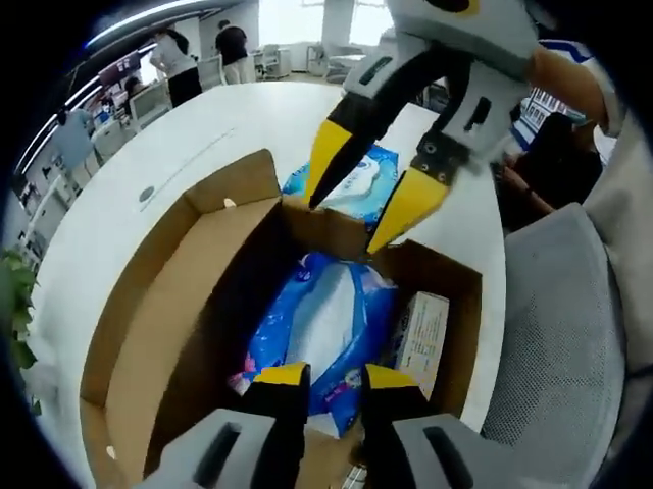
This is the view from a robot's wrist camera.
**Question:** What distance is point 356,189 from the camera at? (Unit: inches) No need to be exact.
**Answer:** Approximately 9 inches

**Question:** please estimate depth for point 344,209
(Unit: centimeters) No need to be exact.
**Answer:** Approximately 21 centimeters

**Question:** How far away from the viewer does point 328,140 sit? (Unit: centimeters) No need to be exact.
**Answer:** Approximately 10 centimeters

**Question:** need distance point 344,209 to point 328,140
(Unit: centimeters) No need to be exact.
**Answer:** Approximately 11 centimeters

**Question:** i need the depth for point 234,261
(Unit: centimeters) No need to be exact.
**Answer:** Approximately 12 centimeters

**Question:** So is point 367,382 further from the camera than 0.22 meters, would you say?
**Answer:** No

